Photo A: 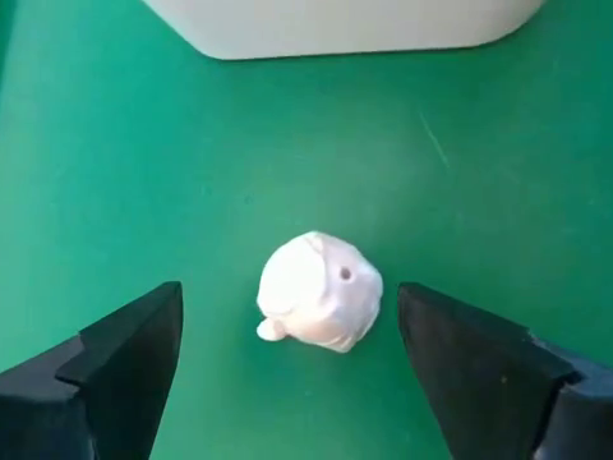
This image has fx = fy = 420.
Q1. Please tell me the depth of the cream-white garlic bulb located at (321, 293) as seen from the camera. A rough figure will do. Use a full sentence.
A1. The cream-white garlic bulb located at (321, 293) lies at roughly 11cm from the camera.

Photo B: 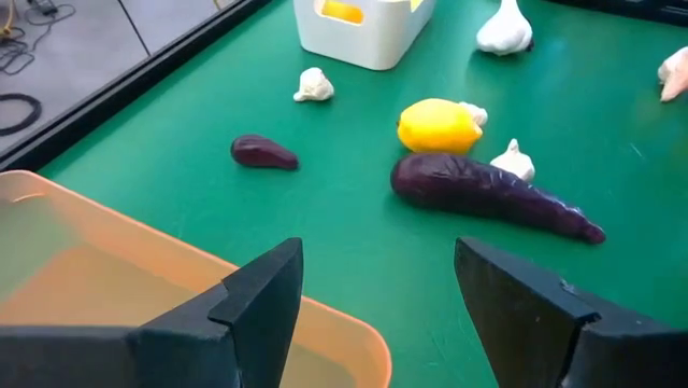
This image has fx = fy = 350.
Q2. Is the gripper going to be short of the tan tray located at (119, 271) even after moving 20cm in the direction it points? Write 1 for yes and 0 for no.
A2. 0

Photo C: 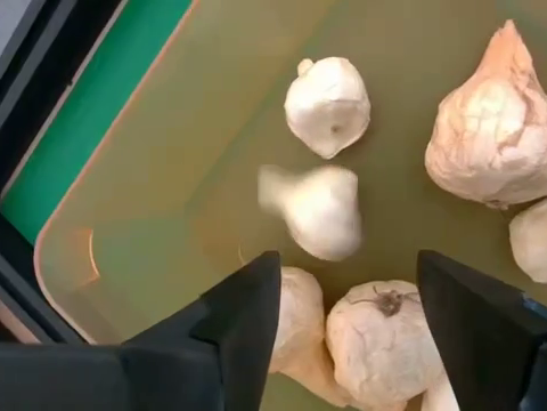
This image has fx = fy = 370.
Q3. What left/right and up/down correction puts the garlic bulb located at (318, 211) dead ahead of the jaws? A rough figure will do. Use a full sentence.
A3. The horizontal and vertical correction to target the garlic bulb located at (318, 211) is 1cm left and 1cm up.

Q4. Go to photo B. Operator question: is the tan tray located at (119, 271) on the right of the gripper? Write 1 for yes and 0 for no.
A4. 0

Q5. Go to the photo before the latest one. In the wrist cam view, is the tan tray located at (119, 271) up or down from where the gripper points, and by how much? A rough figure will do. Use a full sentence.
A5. In end-effector coordinates, the vertical delta from the gripper's pointing axis to the tan tray located at (119, 271) is 8cm down.

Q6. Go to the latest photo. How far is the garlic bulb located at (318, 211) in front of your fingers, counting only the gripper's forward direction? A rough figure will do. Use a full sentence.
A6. The forward offset of the garlic bulb located at (318, 211) from the gripper's fingertips along the tool axis is 4cm.

